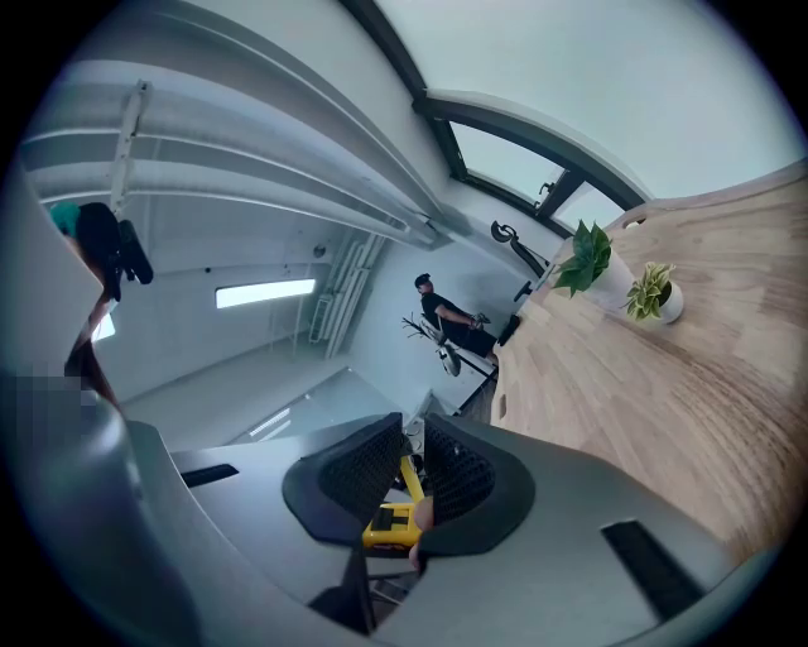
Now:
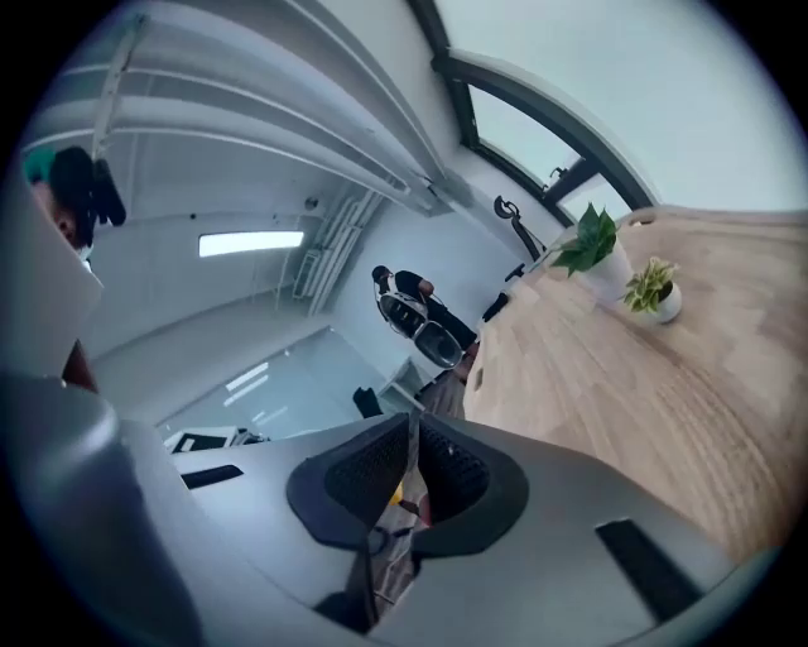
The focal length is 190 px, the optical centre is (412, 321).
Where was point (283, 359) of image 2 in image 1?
[304, 403]
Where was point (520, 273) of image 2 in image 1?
[528, 291]
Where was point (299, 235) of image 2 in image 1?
[311, 282]
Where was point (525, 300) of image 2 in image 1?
[537, 319]
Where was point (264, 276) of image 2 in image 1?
[280, 323]
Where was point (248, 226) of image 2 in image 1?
[261, 278]
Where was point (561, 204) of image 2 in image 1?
[555, 216]
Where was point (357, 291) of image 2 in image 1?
[371, 330]
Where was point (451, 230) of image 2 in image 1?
[454, 259]
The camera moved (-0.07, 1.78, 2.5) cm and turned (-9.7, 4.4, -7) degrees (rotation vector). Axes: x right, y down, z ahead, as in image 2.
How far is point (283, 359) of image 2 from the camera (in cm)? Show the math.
Same point in image 1: (304, 403)
Lens distortion: too large to triangulate
Depth by eye: about 277.3 cm
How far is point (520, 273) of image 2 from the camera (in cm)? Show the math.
Same point in image 1: (528, 291)
Lens distortion: too large to triangulate
Depth by eye: about 168.9 cm
